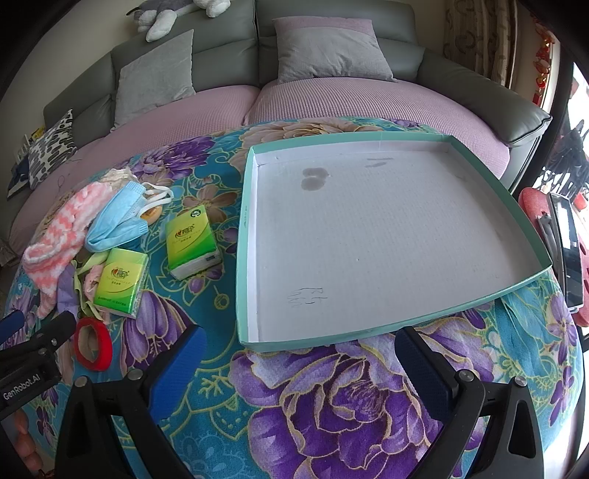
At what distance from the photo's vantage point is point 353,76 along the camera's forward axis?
21.72 inches

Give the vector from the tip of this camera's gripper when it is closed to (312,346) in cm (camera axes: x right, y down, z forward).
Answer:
(0.8, 1.7, 0.4)

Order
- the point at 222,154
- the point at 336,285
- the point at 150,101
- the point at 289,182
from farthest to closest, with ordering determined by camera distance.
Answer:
the point at 150,101, the point at 222,154, the point at 289,182, the point at 336,285

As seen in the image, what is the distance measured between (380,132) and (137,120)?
31.81 inches

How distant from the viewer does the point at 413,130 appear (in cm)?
31.3

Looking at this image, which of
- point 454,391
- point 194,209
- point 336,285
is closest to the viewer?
point 454,391

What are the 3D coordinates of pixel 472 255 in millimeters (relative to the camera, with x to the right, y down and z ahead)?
(162, -4, 165)

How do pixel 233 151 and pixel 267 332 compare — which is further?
pixel 233 151

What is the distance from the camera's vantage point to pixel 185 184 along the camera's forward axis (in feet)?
0.877

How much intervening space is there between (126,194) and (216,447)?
245mm

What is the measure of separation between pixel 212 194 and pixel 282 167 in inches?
3.56

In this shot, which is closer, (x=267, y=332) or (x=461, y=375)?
(x=461, y=375)

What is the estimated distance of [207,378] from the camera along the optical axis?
0.454 ft

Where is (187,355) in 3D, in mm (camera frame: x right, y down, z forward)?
(-50, 43, 87)

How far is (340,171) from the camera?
0.793 feet

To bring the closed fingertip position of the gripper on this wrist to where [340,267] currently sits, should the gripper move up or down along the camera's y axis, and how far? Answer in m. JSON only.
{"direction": "up", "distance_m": 0.031}

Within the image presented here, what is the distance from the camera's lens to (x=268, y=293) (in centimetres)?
17.2

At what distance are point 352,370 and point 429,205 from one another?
176mm

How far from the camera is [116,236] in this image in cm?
17.2

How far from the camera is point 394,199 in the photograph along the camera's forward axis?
0.210m

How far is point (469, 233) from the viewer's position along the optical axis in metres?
0.178

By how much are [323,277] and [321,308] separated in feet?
0.085

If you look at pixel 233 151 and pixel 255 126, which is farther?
pixel 255 126

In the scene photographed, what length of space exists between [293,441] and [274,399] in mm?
33

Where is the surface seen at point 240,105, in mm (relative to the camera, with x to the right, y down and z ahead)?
(-163, -437, 518)

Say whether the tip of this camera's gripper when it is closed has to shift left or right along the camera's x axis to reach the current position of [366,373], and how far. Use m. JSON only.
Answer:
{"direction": "right", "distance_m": 0.045}

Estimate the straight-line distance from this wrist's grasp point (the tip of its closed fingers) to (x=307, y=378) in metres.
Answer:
0.044
